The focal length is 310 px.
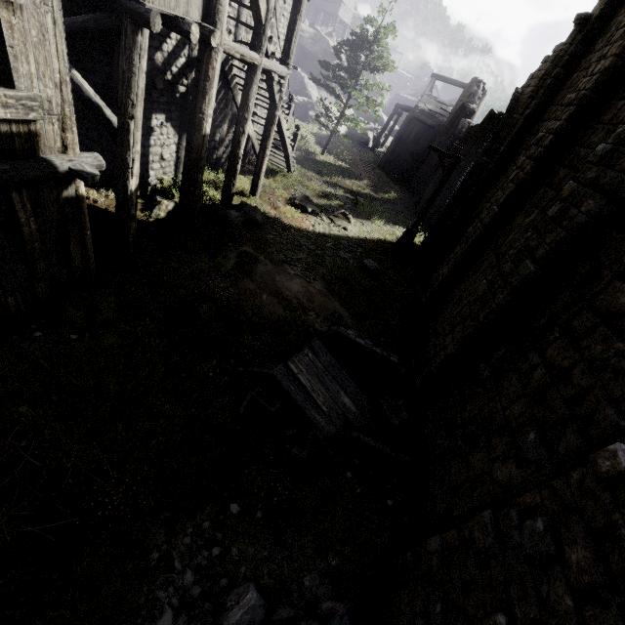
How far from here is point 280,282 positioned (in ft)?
32.6

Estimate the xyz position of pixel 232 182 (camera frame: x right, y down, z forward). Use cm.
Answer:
(-283, -463, 1110)

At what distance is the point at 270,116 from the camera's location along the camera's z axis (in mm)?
11859

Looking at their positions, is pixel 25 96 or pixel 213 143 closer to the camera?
pixel 25 96

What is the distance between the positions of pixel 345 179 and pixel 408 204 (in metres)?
5.37

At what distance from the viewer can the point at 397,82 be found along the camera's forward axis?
2483 inches

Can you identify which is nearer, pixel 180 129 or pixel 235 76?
pixel 180 129

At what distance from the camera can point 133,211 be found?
291 inches

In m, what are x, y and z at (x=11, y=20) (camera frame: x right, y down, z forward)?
(-3.53, -3.41, 3.66)

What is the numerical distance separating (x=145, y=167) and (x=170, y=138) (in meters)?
1.40

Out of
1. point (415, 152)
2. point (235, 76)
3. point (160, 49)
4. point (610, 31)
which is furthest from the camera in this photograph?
point (415, 152)

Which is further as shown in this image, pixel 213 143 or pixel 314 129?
pixel 314 129

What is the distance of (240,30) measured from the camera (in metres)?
11.1

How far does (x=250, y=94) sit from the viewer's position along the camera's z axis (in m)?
9.61

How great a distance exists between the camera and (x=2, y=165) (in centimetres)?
423

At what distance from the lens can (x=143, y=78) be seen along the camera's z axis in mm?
6023

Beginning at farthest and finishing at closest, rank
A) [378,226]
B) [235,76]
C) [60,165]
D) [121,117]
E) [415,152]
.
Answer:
[415,152]
[378,226]
[235,76]
[121,117]
[60,165]

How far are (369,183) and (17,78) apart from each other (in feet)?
70.4

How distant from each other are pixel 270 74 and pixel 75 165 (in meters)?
7.94

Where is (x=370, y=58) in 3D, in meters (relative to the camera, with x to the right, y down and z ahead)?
(3.77, -16.52, 20.30)

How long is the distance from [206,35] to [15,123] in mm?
4761

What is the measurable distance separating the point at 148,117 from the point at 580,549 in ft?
40.8

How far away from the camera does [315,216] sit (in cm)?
1513
